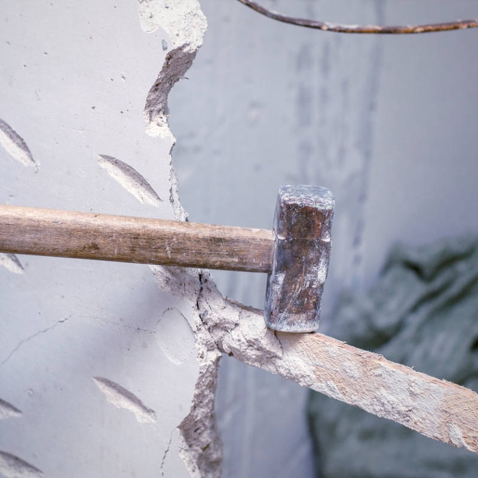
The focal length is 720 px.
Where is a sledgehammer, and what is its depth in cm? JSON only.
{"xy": [152, 242], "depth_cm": 51.0}
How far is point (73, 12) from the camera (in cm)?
57.4
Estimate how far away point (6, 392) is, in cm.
69.2
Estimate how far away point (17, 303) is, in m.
0.668
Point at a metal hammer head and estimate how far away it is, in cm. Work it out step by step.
Location: (299, 258)
Endpoints: (290, 331), (308, 186)
Span in pixels = √((308 − 290)² + (331 − 186)²) = 146 px
Physical span ≈ 10.4 cm
Depth = focal length × physical span ÷ span in pixels = 720 × 10.4 ÷ 146 = 51.3 cm
